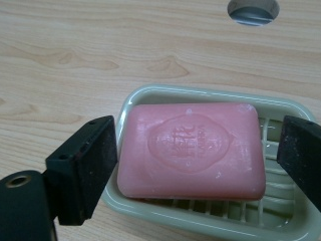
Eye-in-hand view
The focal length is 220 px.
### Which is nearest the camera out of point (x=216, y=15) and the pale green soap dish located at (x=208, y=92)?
the pale green soap dish located at (x=208, y=92)

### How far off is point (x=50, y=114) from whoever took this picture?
19.8cm

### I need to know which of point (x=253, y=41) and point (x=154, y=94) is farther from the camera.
point (x=253, y=41)

